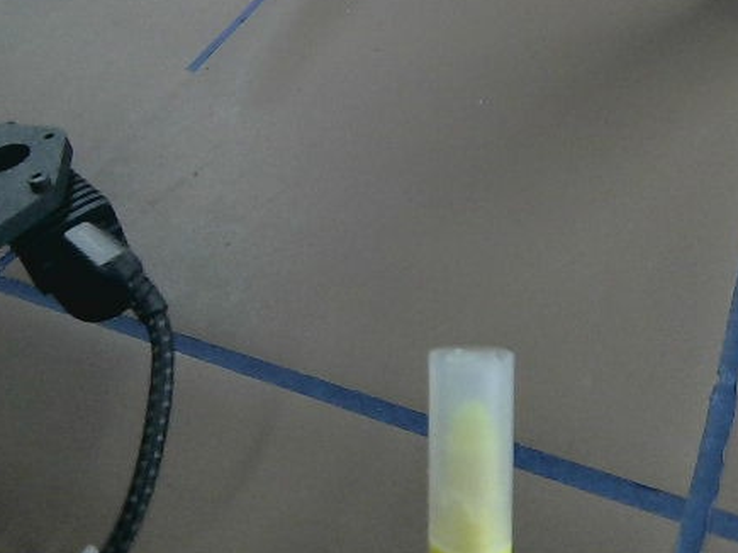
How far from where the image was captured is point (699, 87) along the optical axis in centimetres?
43.9

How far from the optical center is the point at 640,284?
0.363 metres

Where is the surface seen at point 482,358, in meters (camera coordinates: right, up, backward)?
(0.019, -0.014, -0.133)

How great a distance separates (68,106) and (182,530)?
366 mm

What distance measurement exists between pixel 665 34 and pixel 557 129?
10.8 centimetres

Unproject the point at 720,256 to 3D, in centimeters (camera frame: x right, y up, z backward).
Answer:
(16.5, 0.9, -36.2)

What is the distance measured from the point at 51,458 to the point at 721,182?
1.159 feet

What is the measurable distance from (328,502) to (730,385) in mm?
172

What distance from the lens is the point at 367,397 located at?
0.358 m

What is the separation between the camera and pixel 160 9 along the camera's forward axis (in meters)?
0.653

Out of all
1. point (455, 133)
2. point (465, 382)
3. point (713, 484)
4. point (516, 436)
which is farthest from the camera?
point (455, 133)

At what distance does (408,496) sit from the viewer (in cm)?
32.4

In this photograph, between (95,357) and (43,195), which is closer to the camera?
(43,195)

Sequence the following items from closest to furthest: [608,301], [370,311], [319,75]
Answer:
[608,301] → [370,311] → [319,75]

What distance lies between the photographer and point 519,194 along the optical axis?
418 millimetres

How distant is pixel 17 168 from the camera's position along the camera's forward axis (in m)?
0.219

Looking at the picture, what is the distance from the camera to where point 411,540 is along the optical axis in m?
0.311

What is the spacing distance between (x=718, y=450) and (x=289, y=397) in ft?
0.605

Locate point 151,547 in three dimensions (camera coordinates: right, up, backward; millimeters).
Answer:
(-90, -112, -337)

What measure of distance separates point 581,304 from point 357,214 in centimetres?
13.7

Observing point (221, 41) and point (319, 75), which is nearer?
point (319, 75)

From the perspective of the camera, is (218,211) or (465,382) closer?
(465,382)

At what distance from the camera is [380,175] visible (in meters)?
0.453
